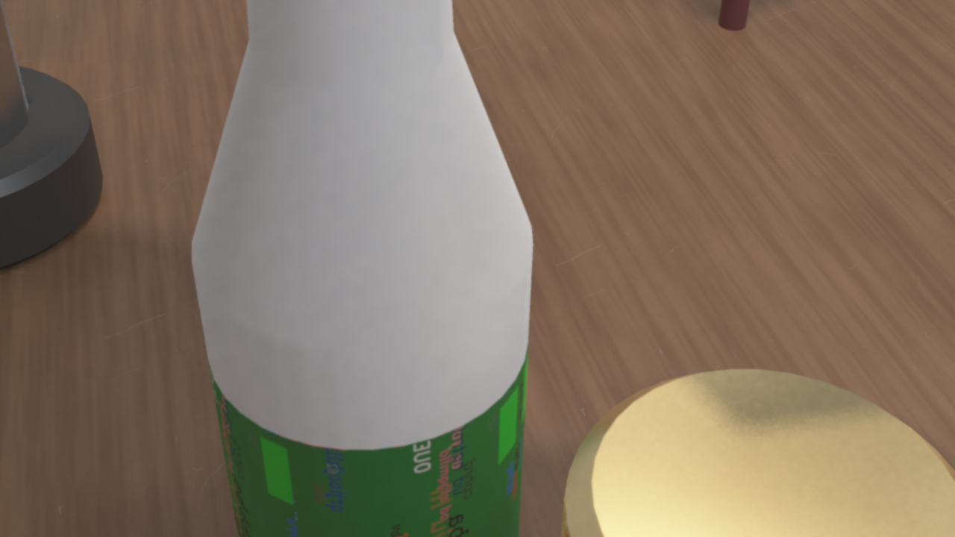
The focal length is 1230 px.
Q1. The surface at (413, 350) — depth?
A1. 196 mm

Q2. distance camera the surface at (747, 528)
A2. 186 mm

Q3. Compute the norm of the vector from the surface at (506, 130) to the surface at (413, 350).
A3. 316 mm

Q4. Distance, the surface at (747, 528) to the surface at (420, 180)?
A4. 73 mm

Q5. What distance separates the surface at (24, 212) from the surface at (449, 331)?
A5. 268 mm

